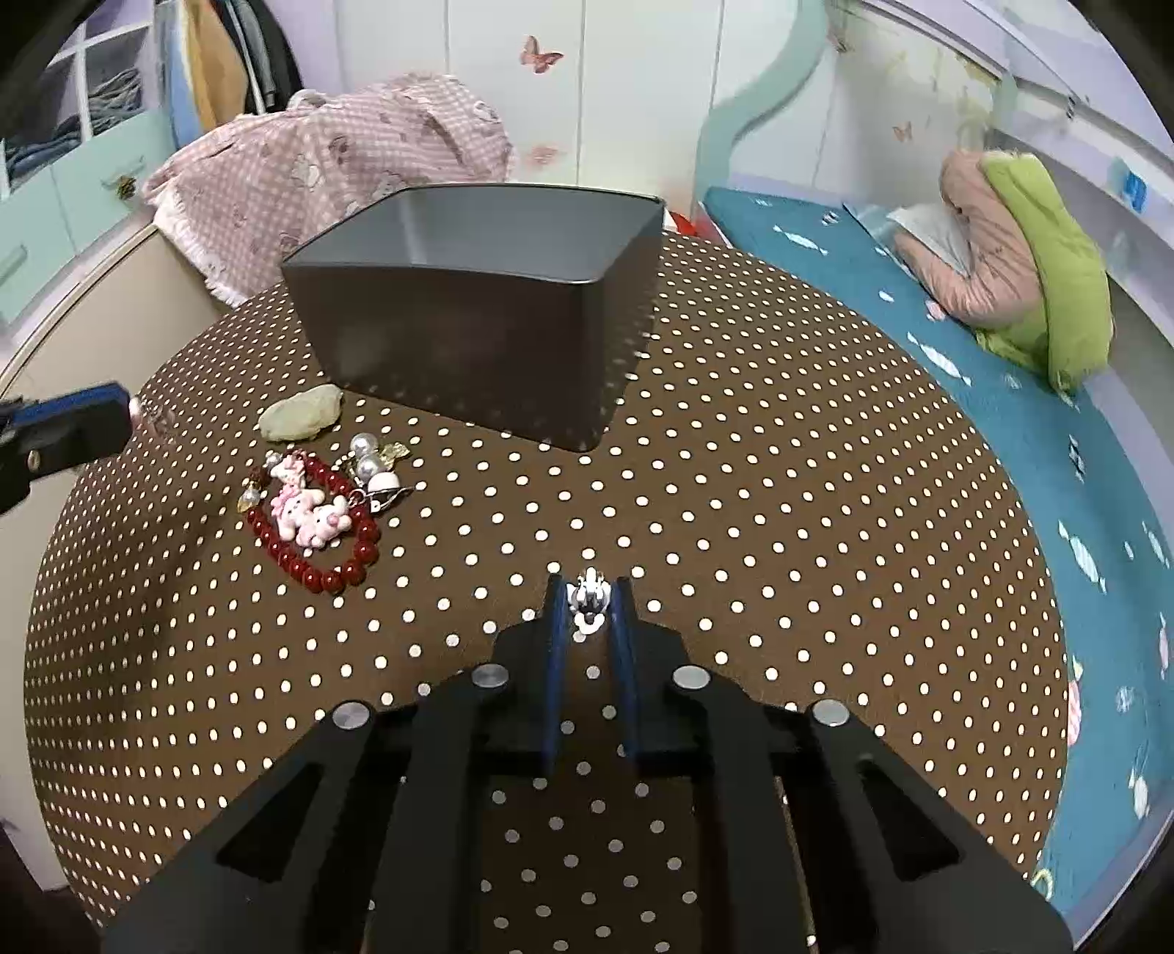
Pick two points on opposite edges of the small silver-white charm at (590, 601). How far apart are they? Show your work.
Real size ≈ 1.7 cm
Opposite edges: (582, 574), (599, 629)
Size in the image = √((599 − 582)² + (629 − 574)²) = 58 px
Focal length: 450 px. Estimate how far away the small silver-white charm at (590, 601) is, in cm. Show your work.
Depth = focal length × real size / size in the image = 450 × 1.7 / 58 = 13.2 cm
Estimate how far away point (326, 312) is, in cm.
15.5
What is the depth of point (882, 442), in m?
0.172
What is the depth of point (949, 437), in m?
0.175
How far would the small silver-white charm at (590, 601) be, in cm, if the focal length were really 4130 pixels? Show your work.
Depth = focal length × real size / size in the image = 4130 × 1.7 / 58 = 121.1 cm
